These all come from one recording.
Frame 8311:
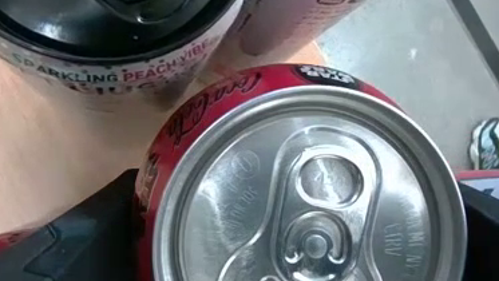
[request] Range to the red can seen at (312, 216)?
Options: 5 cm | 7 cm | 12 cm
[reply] 7 cm
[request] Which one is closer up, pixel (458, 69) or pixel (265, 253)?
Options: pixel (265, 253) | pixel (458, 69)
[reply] pixel (265, 253)
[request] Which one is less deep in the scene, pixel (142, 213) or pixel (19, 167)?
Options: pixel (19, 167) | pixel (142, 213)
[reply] pixel (142, 213)
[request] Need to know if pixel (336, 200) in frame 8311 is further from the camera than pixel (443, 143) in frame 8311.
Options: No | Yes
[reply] No
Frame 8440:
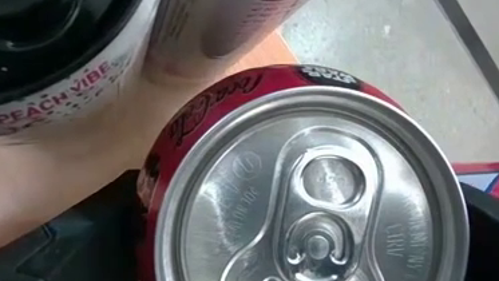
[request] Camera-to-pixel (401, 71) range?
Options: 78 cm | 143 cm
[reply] 143 cm
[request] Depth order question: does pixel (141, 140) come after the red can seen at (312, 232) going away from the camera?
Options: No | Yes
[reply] Yes
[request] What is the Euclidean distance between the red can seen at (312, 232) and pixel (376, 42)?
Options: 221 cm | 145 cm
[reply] 145 cm
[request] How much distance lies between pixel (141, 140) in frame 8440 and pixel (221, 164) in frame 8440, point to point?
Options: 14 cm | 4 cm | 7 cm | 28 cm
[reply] 14 cm
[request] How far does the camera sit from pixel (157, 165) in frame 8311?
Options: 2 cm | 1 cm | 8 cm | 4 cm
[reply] 8 cm
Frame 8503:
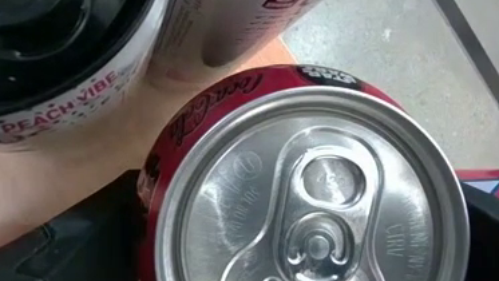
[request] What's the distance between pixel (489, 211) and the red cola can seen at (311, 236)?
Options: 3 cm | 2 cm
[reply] 3 cm
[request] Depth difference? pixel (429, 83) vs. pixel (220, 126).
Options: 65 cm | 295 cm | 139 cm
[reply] 139 cm
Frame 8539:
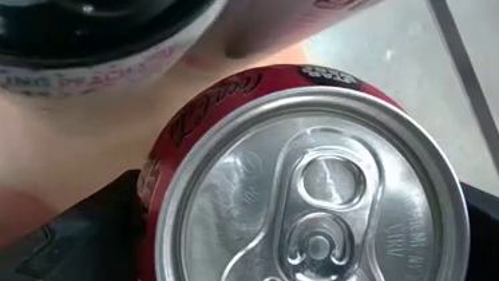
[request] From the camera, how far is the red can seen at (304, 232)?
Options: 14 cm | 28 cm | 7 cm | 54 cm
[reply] 7 cm
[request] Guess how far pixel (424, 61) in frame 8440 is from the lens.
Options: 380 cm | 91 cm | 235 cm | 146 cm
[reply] 146 cm
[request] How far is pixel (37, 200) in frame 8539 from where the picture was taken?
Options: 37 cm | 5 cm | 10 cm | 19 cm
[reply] 19 cm
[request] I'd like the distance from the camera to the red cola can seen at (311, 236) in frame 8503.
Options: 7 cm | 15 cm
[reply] 7 cm
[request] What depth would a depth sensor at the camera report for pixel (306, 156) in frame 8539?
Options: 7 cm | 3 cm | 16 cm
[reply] 7 cm
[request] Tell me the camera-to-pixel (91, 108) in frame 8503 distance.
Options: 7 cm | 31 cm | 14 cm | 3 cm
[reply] 7 cm
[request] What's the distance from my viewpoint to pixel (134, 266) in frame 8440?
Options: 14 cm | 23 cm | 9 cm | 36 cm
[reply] 9 cm
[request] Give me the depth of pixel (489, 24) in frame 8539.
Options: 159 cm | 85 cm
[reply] 159 cm
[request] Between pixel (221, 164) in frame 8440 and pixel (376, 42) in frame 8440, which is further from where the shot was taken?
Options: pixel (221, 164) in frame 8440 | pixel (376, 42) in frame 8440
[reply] pixel (376, 42) in frame 8440
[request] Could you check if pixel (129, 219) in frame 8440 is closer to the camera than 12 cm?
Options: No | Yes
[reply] Yes
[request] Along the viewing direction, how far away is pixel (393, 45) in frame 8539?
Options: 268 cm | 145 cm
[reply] 145 cm
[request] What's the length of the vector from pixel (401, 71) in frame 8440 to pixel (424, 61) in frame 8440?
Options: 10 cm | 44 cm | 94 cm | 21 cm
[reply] 10 cm
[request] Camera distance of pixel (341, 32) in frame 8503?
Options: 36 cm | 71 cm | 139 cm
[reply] 139 cm
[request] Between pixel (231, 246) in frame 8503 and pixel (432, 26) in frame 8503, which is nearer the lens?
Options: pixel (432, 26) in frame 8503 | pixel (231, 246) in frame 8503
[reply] pixel (231, 246) in frame 8503
